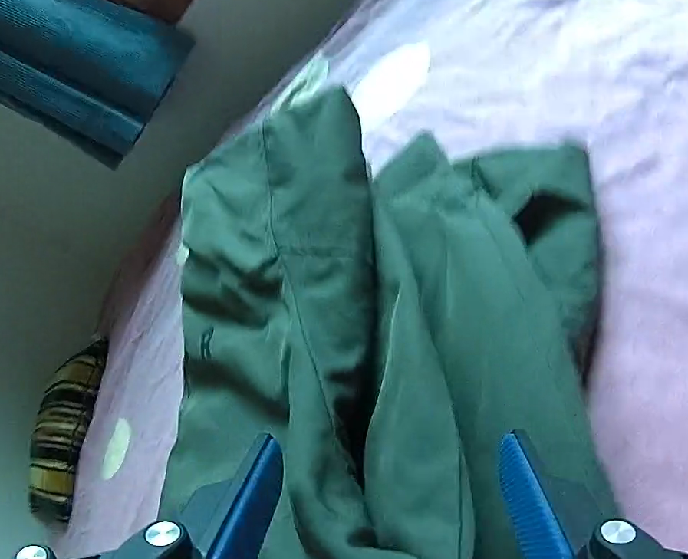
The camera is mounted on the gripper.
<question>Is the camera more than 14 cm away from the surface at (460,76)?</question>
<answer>Yes</answer>
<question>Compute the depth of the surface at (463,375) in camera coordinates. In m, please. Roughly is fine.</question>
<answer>0.16 m</answer>
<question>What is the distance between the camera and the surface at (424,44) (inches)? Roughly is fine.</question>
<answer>15 in</answer>
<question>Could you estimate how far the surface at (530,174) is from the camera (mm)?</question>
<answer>212 mm</answer>
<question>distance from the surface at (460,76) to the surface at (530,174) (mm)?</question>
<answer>146 mm</answer>
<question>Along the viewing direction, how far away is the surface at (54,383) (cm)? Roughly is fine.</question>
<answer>96 cm</answer>
